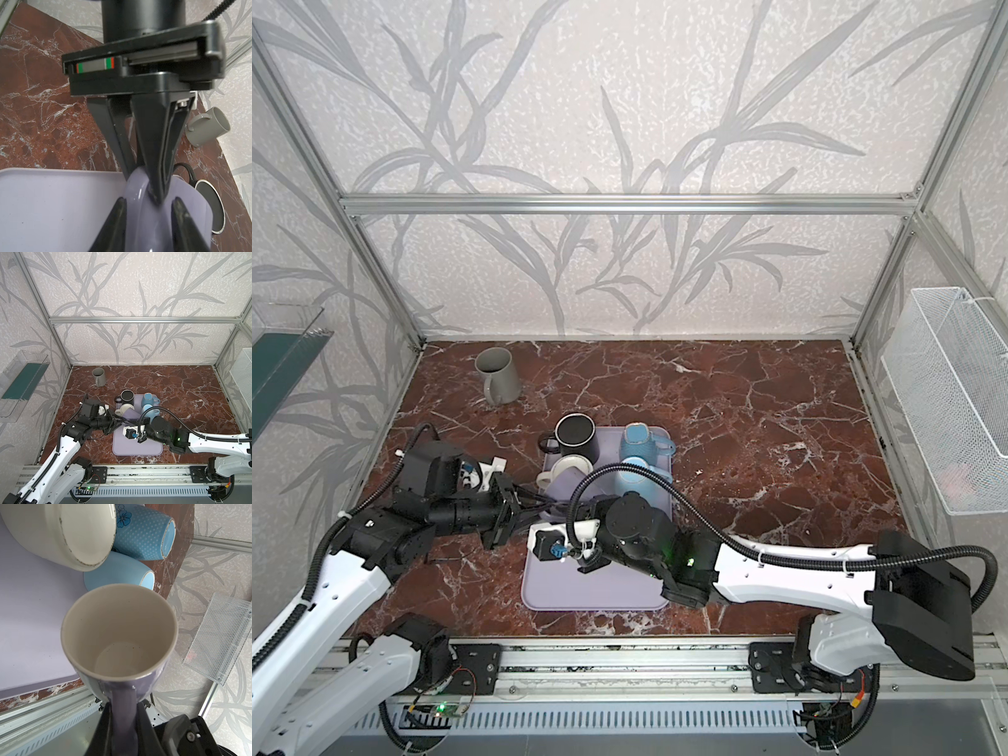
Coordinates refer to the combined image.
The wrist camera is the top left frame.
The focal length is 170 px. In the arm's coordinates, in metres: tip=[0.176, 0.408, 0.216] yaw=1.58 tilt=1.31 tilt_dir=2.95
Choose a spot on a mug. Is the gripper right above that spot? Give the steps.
Mug: pixel (147, 226)
Where the gripper would land: (135, 209)
Offset right in the picture ≈ 0.012 m
Offset up in the picture ≈ -0.006 m
Picture right, in the arm's axes = (cos(yaw), sin(yaw)) = (cos(1.58), sin(1.58)) = (-0.009, 1.000)
Picture up, in the arm's axes = (-sin(yaw), cos(yaw)) = (-1.000, -0.009)
Move = offset right × picture right + offset up × picture up = 0.012 × (-0.009, 1.000) + (-0.006) × (-1.000, -0.009) = (0.006, 0.012) m
Goal = tip + move = (0.176, 0.408) + (0.006, 0.012) = (0.182, 0.420) m
Distance to move = √(0.006² + 0.012²) = 0.013 m
Lined up (within 0.02 m)? 0.013 < 0.02, so yes
